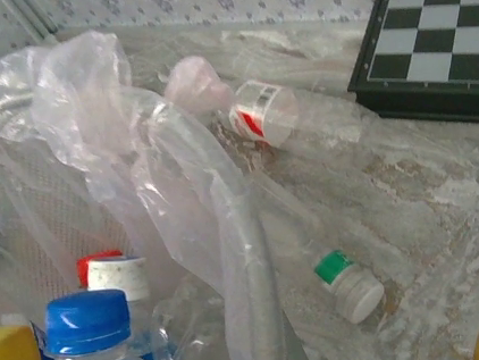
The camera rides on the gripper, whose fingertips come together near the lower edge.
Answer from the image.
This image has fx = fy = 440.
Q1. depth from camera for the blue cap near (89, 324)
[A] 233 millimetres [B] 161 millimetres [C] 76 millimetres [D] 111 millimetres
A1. [B] 161 millimetres

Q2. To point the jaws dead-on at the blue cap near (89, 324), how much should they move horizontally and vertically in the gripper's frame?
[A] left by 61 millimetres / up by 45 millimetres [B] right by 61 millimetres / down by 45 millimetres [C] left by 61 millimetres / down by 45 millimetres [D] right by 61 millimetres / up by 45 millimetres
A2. [C] left by 61 millimetres / down by 45 millimetres

